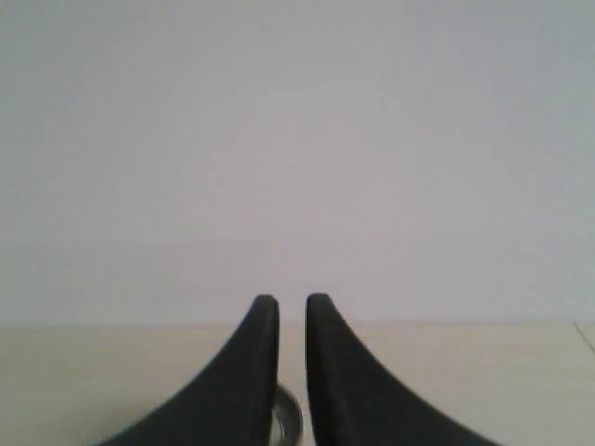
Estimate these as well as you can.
Euclidean distance, fingertips → the steel bowl at pixel (289, 423)? -> 43.9 centimetres.
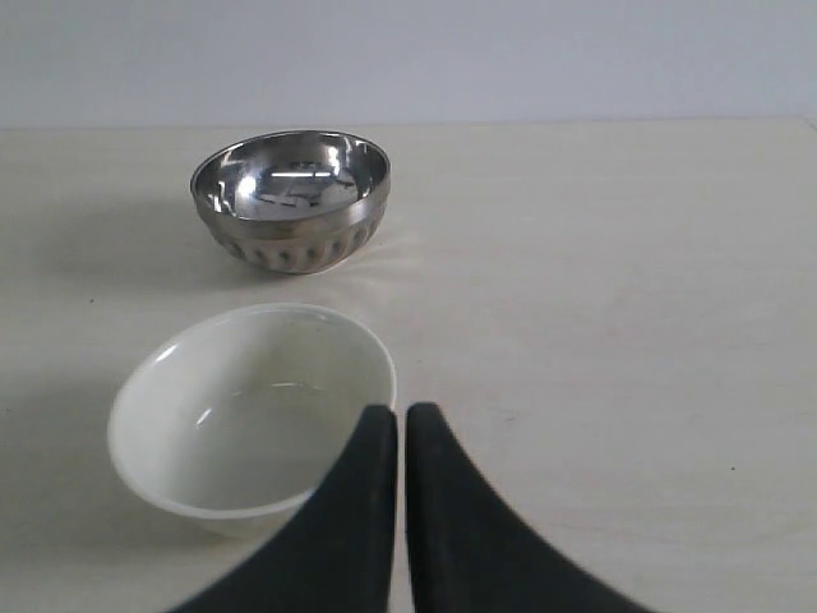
Euclidean distance, fingertips → the white bowl at pixel (253, 411)? -> 24.0 centimetres.
